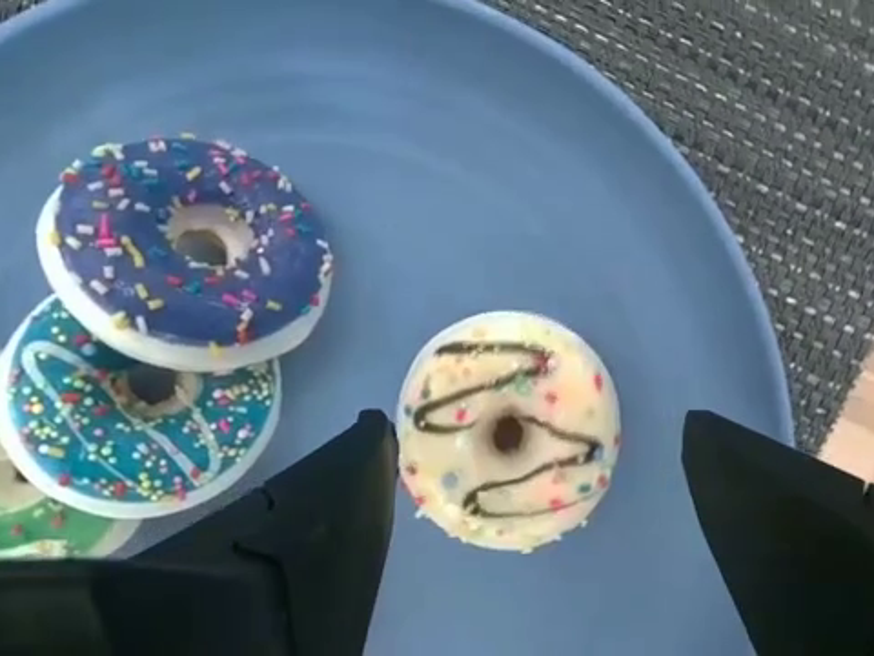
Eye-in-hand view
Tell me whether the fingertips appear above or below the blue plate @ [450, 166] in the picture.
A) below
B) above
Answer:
A
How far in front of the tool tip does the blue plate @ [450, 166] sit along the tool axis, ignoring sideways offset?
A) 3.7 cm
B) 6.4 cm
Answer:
A
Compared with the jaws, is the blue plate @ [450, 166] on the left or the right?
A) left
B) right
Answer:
A
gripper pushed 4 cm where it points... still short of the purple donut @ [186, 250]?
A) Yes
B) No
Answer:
B
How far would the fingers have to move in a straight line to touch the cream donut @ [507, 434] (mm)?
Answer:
7 mm
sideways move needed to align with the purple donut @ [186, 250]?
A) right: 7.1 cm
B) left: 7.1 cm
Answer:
B
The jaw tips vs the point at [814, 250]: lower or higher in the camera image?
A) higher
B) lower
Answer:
B
